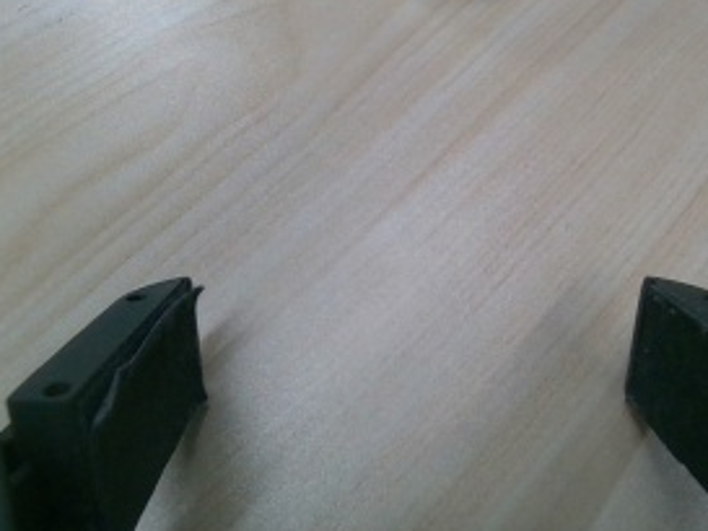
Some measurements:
Of the spot at column 245, row 493 and the spot at column 146, row 32, the one farther from the camera is the spot at column 146, row 32.
A string stretched from the spot at column 545, row 138 to the spot at column 488, row 89 would measure 1.9 cm.
The depth at the spot at column 299, row 340 is 10.8 cm.
